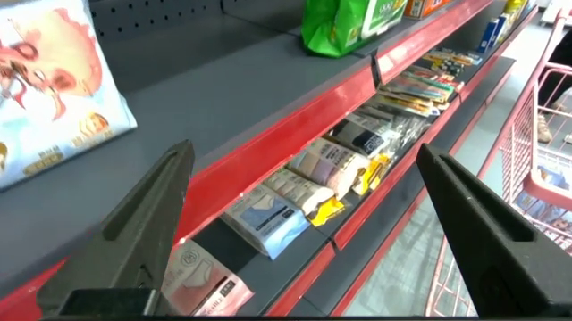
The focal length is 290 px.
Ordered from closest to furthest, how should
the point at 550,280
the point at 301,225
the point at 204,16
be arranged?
the point at 550,280 → the point at 204,16 → the point at 301,225

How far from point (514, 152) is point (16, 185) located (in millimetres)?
868

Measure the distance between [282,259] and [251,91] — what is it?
16.89 inches

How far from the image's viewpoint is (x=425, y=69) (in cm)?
125.5

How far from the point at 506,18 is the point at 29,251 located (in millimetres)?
1856

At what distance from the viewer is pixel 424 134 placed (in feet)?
3.102

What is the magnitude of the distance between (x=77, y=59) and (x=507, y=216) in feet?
0.856

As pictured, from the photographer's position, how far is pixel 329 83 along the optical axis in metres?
0.326

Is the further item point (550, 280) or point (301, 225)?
point (301, 225)

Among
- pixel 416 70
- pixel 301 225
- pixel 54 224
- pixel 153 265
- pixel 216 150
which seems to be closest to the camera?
pixel 153 265

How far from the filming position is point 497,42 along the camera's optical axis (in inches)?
57.32

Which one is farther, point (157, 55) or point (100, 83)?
point (157, 55)

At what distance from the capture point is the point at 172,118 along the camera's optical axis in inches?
10.93

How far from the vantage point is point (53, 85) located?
0.664 ft

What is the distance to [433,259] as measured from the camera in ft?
3.910

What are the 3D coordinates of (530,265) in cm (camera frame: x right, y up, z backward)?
(6.1, -2.5, -7.2)

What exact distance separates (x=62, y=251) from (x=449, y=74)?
1401 millimetres

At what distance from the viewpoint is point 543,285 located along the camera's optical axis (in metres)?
0.068

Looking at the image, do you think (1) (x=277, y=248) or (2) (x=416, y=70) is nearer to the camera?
(1) (x=277, y=248)

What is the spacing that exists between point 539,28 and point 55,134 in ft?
13.378

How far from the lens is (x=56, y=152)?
0.223 m

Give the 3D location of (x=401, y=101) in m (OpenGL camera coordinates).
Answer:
(0.415, 0.231, -1.036)

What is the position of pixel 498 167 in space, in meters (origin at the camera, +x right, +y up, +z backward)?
(1.176, -0.006, -1.601)
